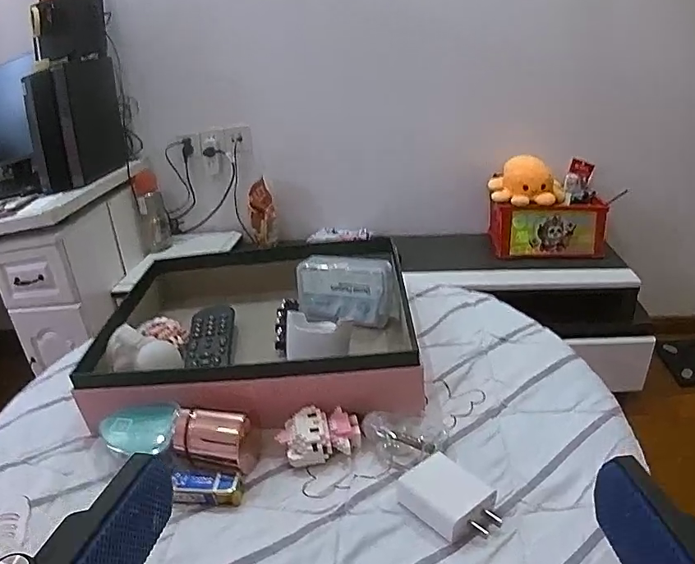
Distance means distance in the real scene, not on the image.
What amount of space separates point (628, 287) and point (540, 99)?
626 mm

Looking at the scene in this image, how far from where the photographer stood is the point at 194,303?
1.902 feet

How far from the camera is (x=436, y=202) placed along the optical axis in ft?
5.166

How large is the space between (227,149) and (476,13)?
2.867 feet

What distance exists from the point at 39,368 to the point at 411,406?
139.1cm

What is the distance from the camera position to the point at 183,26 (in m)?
1.402

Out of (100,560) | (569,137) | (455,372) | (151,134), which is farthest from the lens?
(151,134)

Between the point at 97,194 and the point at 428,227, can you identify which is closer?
the point at 97,194

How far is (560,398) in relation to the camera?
14.64 inches

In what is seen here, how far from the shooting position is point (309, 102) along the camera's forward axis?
1.483 metres

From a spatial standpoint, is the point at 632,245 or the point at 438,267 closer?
the point at 438,267

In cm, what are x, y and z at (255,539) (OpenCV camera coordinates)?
(-5.9, 15.8, 28.1)

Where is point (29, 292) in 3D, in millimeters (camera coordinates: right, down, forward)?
(-888, 14, 1212)

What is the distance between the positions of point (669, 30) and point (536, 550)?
165.1 centimetres

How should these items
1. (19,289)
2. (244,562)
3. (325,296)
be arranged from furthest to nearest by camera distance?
(19,289) > (325,296) > (244,562)

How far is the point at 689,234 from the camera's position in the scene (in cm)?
150.1

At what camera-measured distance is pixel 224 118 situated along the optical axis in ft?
5.000

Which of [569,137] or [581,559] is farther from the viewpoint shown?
[569,137]

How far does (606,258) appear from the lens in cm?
135.0

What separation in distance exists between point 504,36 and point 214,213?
3.557 ft

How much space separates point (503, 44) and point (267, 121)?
75.6cm

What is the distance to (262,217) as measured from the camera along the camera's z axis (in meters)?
1.532

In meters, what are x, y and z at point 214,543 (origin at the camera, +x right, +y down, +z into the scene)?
(-0.086, 0.162, 0.279)
